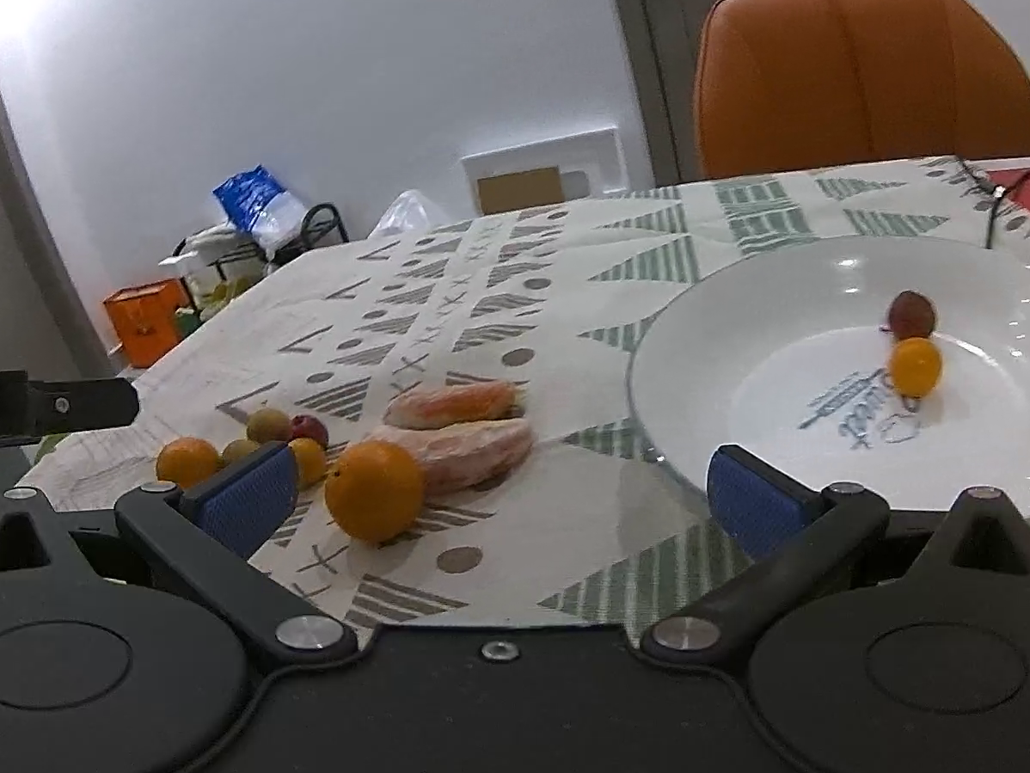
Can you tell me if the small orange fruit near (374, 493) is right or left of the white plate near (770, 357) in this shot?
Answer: Left
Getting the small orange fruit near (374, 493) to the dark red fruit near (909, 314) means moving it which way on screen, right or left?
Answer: Right
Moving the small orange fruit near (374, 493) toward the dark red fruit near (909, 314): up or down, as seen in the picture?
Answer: Up
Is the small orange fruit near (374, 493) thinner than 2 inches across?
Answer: Yes
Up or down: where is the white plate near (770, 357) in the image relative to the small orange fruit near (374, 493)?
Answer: Up
